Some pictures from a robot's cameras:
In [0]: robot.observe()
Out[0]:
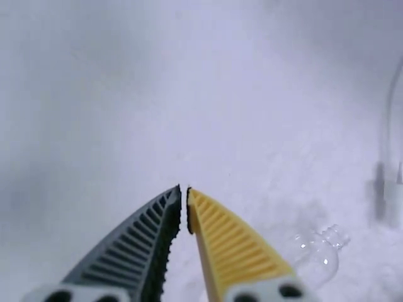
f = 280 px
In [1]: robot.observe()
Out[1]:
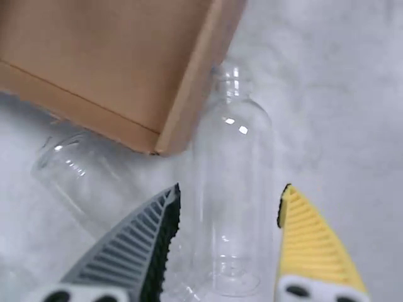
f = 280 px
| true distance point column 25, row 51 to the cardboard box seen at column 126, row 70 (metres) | 0.076 |
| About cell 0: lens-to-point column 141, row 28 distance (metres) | 0.271 |
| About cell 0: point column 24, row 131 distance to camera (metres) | 0.257 |
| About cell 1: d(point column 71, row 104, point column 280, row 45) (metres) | 0.133 |
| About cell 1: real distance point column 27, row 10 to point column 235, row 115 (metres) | 0.159 |
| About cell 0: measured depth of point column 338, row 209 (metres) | 0.249 |
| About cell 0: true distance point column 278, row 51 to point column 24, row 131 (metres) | 0.245 |
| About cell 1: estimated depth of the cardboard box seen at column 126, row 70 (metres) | 0.183 |
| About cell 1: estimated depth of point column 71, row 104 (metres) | 0.178 |
